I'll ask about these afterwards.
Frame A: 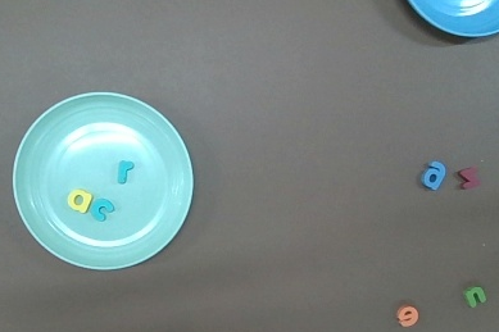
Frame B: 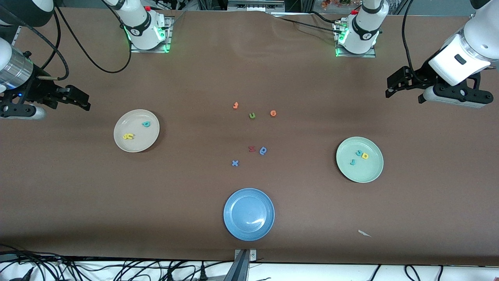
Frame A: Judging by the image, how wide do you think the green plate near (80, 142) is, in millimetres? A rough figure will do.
approx. 198 millimeters
